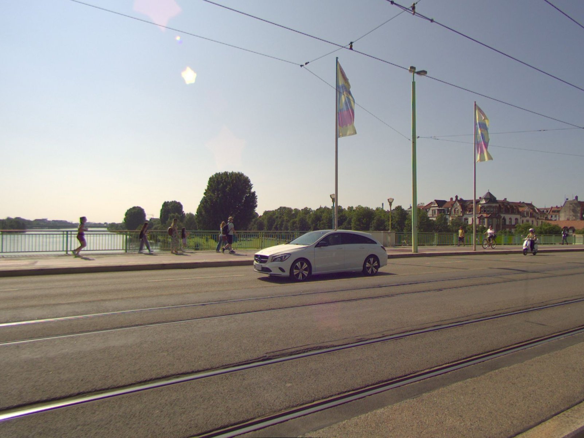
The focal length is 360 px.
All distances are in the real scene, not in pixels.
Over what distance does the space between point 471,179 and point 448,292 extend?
787 inches

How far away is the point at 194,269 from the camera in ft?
42.2

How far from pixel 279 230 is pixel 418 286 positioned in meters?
14.3

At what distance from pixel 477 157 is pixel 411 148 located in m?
6.30

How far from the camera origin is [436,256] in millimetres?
18696

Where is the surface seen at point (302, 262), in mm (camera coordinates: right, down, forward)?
(294, 1219, 10353)

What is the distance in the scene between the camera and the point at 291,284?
8320 millimetres

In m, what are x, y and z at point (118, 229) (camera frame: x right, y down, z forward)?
(-8.48, 0.49, 17.43)

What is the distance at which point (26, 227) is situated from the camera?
51.3 ft

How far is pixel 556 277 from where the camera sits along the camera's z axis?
399 inches

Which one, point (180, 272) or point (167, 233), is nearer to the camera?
point (180, 272)

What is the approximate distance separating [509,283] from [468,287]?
5.17 ft

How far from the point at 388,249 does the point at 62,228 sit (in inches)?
565

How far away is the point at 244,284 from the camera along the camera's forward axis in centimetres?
824

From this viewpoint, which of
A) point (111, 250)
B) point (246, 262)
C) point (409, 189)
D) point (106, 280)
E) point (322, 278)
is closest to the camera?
point (322, 278)

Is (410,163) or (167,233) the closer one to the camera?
(167,233)

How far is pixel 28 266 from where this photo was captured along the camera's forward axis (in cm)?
1145

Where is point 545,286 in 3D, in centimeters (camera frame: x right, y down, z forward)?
(597, 153, 849)

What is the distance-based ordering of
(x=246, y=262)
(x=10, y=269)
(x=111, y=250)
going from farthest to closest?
1. (x=111, y=250)
2. (x=246, y=262)
3. (x=10, y=269)

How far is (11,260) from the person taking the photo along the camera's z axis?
1304 centimetres

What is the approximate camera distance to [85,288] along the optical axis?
8.62 metres

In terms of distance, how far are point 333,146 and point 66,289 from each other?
13767 mm

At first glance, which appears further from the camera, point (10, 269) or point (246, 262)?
point (246, 262)
